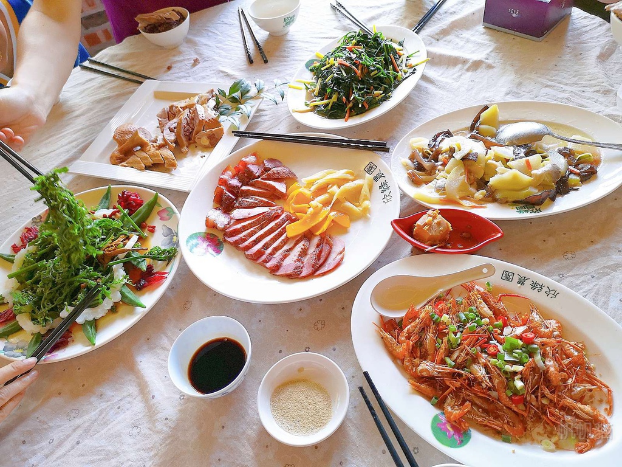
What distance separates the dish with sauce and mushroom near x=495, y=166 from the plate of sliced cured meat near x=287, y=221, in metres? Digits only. 0.27
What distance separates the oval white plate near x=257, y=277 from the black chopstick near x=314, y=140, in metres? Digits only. 0.22
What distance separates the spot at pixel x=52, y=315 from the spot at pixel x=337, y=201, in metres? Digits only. 0.38
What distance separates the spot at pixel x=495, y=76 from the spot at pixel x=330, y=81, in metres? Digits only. 0.27
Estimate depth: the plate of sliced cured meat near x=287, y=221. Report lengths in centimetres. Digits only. 63
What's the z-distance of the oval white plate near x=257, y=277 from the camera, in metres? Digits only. 0.60
